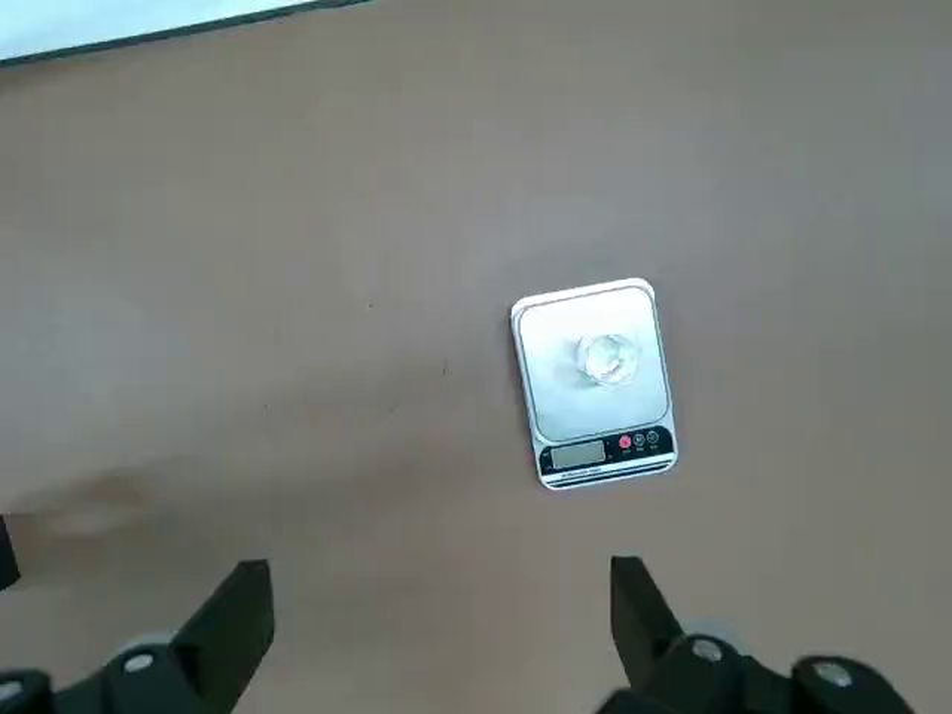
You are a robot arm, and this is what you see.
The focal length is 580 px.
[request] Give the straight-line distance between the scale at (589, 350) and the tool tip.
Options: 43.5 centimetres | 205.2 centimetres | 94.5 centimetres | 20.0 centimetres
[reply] 43.5 centimetres
